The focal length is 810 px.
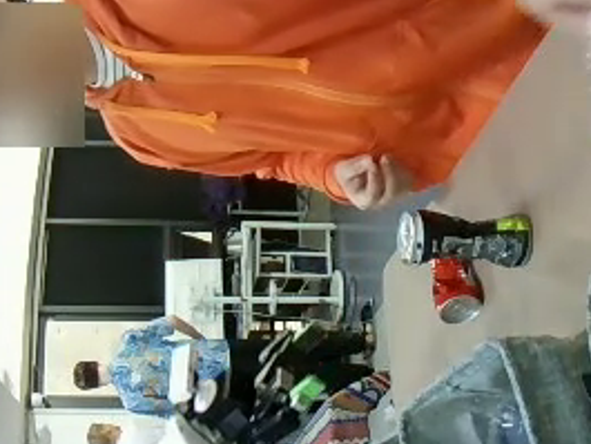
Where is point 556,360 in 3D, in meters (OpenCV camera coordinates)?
(0.198, 0.106, 0.581)

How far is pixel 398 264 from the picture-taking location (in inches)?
49.63

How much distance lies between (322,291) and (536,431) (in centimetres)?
503.9

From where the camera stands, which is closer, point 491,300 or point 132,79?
point 491,300

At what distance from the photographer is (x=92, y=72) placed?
1055mm

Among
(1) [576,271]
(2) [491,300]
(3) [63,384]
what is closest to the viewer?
(1) [576,271]

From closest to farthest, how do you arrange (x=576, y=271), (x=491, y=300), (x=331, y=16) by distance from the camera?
(x=576, y=271) < (x=491, y=300) < (x=331, y=16)

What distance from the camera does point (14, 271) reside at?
572.8 centimetres

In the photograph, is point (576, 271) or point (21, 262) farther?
point (21, 262)

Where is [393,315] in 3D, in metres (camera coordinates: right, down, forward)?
(0.160, 0.154, 1.302)

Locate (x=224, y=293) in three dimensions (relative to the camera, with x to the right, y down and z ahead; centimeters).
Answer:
(-51.9, 50.3, 571.9)

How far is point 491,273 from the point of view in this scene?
88.6 centimetres

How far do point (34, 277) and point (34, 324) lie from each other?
34.8 centimetres

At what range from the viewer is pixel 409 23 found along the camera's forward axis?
1008 mm

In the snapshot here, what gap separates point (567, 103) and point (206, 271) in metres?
5.172

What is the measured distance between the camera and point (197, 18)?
0.983 metres

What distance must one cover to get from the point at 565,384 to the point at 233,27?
2.040ft

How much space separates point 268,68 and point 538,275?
17.79 inches

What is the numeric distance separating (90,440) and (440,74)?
485.5 cm

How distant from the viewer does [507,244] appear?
778 millimetres

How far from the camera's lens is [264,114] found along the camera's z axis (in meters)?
1.086

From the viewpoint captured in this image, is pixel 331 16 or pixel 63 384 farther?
pixel 63 384

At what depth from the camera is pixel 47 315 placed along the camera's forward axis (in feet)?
19.176
